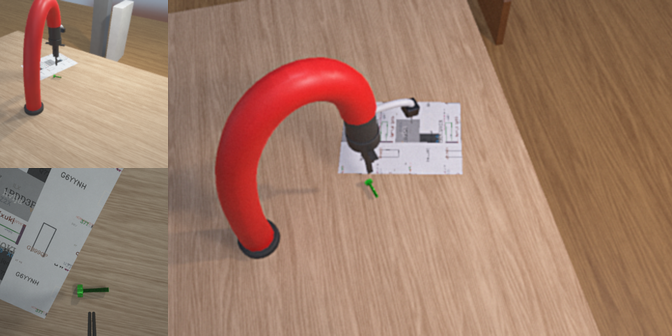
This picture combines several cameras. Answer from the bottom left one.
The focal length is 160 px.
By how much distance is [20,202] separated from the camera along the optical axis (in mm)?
224

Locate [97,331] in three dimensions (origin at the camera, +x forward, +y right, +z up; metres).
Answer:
(0.267, 0.023, -0.136)

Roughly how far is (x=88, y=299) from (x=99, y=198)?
0.517 feet

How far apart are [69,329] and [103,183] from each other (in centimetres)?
23.7

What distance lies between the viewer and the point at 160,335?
0.878ft

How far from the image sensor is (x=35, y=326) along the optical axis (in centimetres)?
26.6

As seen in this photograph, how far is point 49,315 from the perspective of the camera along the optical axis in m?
0.261

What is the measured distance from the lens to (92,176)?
0.710 ft

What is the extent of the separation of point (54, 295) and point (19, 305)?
61mm

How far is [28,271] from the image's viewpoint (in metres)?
0.245

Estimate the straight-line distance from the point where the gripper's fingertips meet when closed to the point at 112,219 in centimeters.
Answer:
13.7

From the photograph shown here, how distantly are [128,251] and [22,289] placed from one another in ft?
0.582

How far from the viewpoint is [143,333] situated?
26.8cm

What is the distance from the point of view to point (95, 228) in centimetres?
23.1

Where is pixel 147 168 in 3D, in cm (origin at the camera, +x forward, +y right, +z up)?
(21.4, 8.8, 11.5)

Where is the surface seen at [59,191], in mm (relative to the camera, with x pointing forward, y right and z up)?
(221, -35, 85)

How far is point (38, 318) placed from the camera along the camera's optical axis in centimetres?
26.2

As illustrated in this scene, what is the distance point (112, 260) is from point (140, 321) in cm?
11.9

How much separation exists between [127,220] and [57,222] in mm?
103
